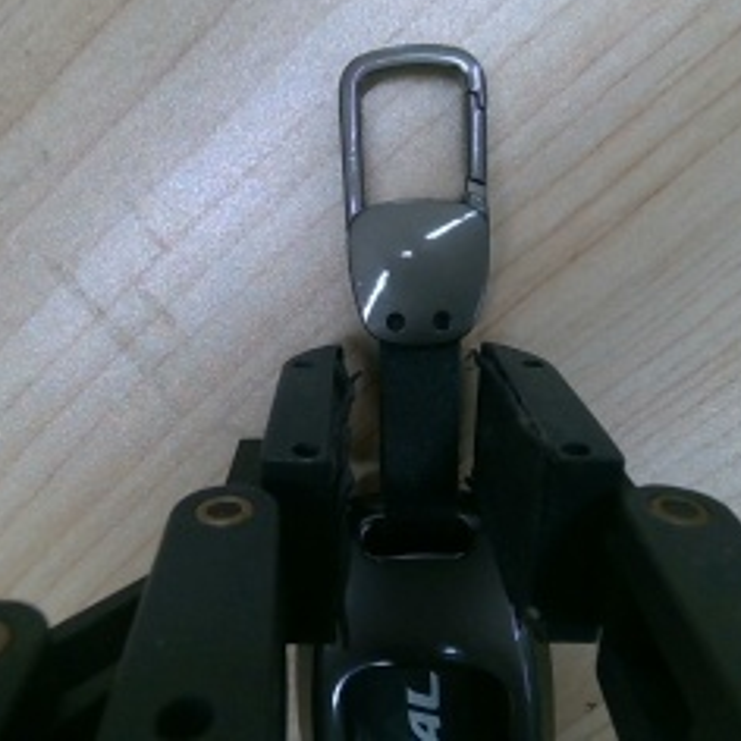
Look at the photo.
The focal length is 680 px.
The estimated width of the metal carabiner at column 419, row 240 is 20 millimeters.
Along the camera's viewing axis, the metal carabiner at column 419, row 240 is 85 millimeters out.
